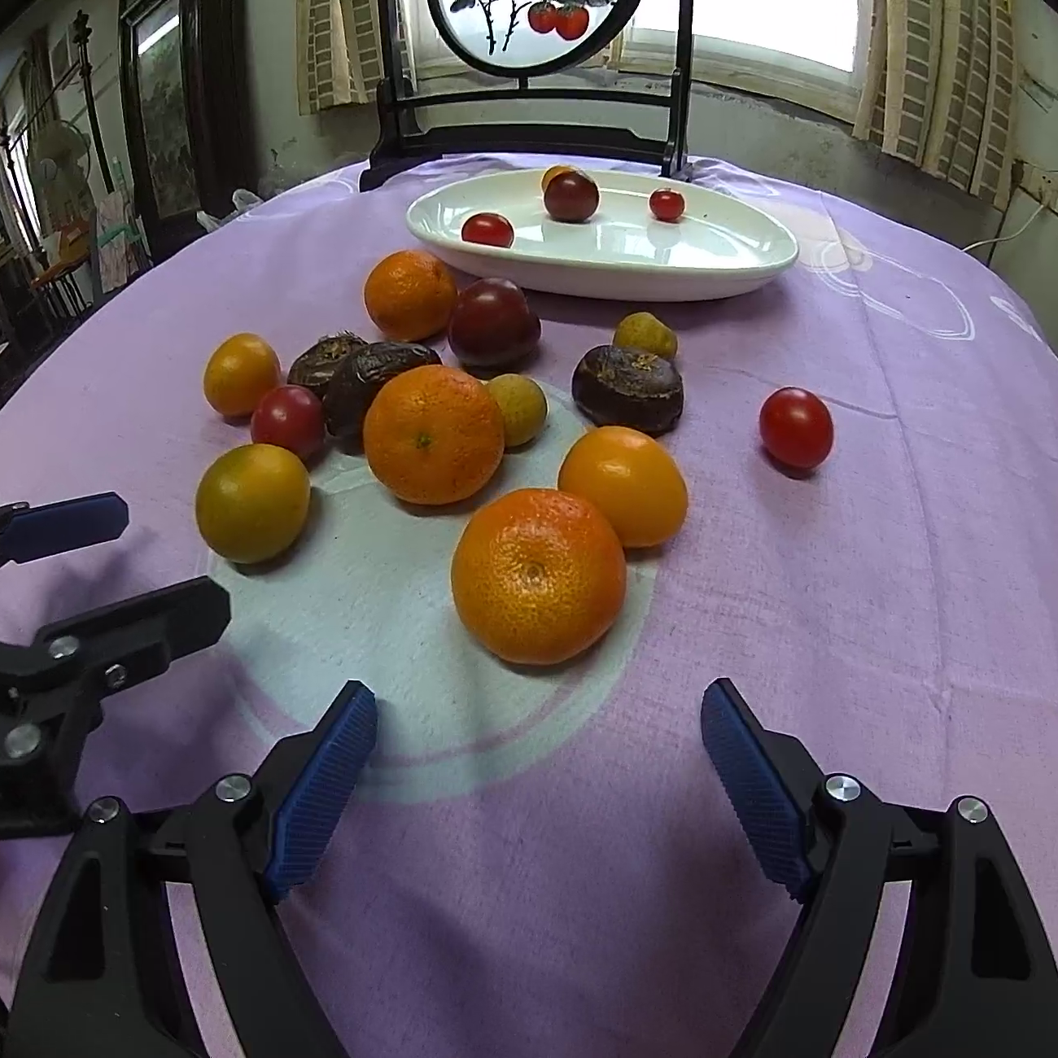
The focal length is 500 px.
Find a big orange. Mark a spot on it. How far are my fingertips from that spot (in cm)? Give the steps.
Where the fingertips would meet: at (545, 692), depth ≈ 12.9 cm
Big orange: at (539, 574), depth ≈ 11.1 cm
Ahead = object depth - fingertip depth = 11.1 - 12.9 = -1.8 cm
Right of the fingertips ≈ -0.1 cm
Down from the fingertips ≈ -3.2 cm
Total distance = sqrt(ahead^2 + right^2 + down^2) = sqrt((-1.8)^2 + (-0.1)^2 + (-3.2)^2) = 3.7 cm
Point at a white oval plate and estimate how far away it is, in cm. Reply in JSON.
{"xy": [725, 247], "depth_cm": 28.8}
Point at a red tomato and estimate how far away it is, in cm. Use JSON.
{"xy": [797, 431], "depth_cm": 15.8}
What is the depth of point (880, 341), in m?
0.231
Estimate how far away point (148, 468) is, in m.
0.179
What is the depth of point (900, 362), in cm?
21.8
